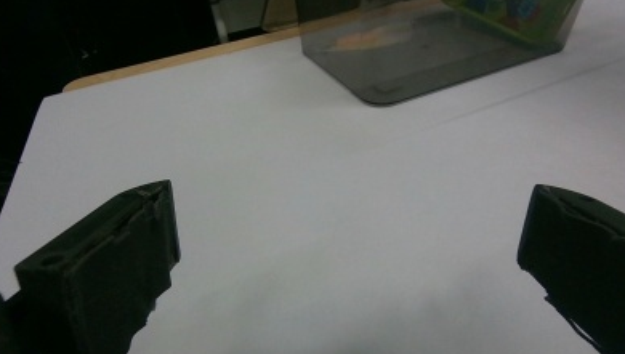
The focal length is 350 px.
What's the depth to pixel (579, 210)? [millimetres] Number only.
=> 70
camera to pixel (263, 156) distance pls
[millimetres] Number only.
=> 252
What's the z-distance of pixel (624, 164) from the camera? [millimetres] Number only.
=> 210
what's the real distance pixel (143, 305) to pixel (425, 164)
[millimetres] Number only.
=> 193
